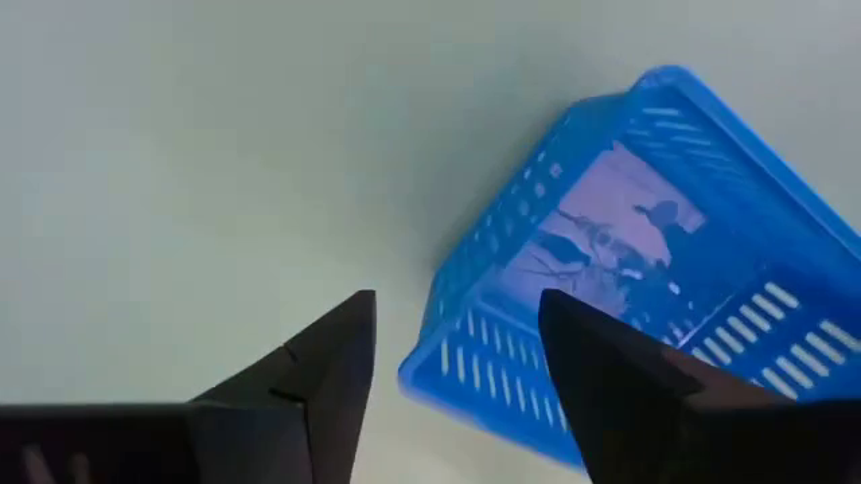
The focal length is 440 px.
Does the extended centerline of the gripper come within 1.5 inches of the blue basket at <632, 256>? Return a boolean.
False
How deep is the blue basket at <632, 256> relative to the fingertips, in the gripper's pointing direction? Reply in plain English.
The axial distance from the jaws to the blue basket at <632, 256> is 6.7 centimetres.
